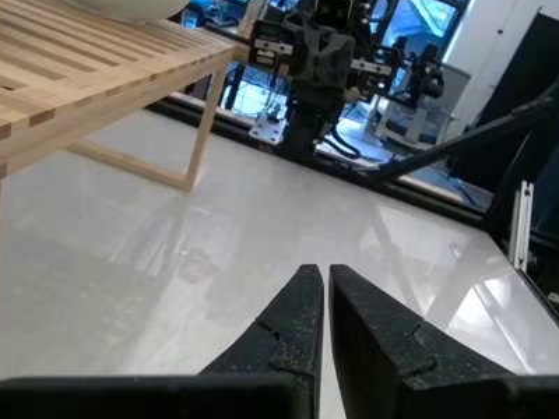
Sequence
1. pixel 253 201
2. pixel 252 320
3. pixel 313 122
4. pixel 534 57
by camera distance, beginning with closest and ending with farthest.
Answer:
pixel 252 320, pixel 253 201, pixel 313 122, pixel 534 57

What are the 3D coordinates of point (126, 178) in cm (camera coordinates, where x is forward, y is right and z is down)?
(51.0, -17.2, -3.5)

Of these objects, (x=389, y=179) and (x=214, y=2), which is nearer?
(x=389, y=179)

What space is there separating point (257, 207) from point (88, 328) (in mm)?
292

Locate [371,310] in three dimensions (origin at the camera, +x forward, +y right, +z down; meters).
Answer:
(0.080, 0.016, 0.018)

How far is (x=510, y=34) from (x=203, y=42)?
11.503 feet

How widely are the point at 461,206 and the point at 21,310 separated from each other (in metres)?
0.746

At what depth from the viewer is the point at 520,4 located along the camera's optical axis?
3161 mm

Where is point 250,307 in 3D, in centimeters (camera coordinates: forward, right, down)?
(38.1, -2.4, 8.3)

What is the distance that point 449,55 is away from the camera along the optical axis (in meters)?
3.383

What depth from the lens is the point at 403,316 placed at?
7.7 centimetres

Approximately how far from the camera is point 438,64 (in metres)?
2.260

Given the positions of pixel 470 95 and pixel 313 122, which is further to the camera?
pixel 470 95

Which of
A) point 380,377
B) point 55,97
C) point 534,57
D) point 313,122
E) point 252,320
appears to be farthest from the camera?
point 534,57

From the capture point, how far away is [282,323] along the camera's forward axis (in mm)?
74

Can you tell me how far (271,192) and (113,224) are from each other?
0.823 feet

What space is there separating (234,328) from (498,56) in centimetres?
359.3

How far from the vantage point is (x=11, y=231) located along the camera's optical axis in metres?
0.361

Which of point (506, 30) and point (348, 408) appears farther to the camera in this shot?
point (506, 30)

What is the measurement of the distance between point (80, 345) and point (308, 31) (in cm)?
44.2

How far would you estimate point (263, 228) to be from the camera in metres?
0.517

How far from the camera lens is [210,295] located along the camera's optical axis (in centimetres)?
37.7

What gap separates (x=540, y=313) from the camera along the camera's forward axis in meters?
0.575
